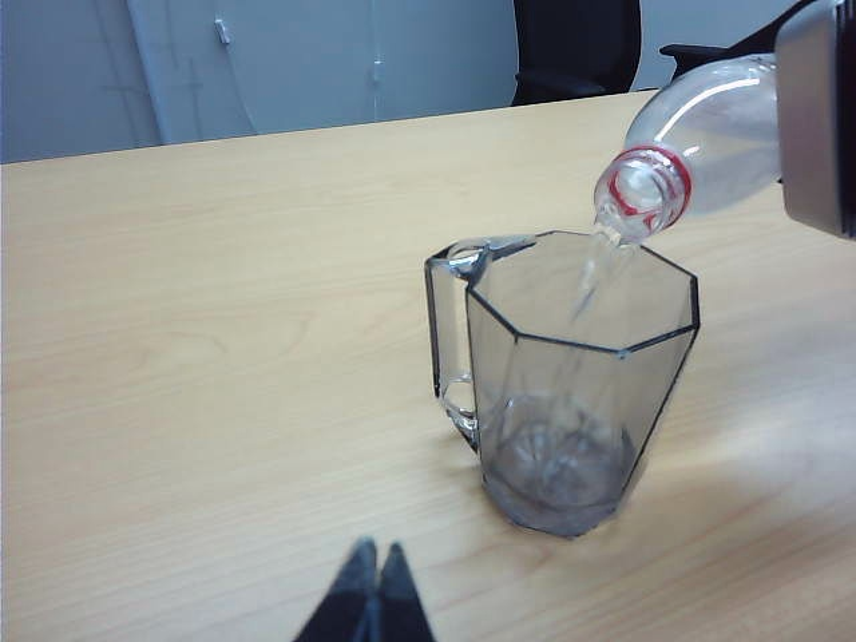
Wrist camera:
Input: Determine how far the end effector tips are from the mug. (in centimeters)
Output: 11.4 centimetres
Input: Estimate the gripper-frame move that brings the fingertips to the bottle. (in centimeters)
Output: 10.2 centimetres right, 2.6 centimetres up, 15.9 centimetres forward
